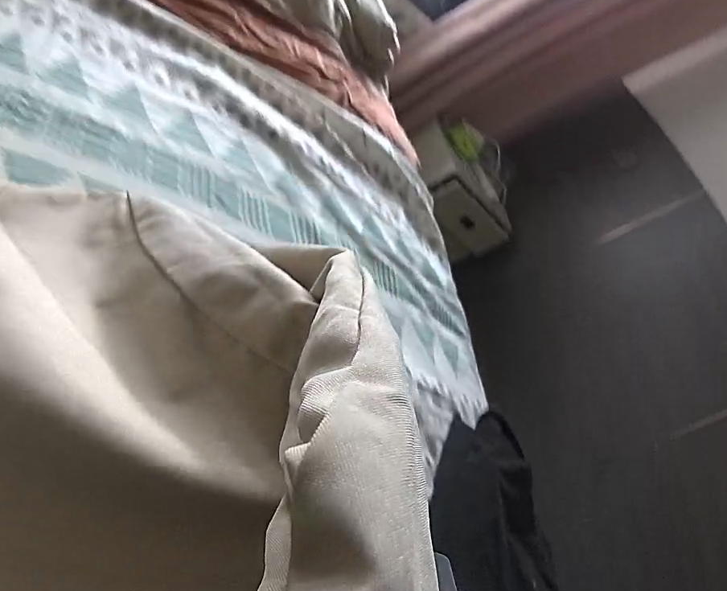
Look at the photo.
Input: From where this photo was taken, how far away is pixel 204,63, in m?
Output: 0.621 m, roughly.
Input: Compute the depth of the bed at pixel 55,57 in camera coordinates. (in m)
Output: It's about 0.413 m away.
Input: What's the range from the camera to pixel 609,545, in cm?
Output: It's roughly 115.2 cm from the lens.
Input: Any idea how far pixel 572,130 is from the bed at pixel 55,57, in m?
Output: Looks like 1.832 m.
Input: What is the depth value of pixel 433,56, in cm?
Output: Around 146.6 cm.
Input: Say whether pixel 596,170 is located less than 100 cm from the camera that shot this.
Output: nope
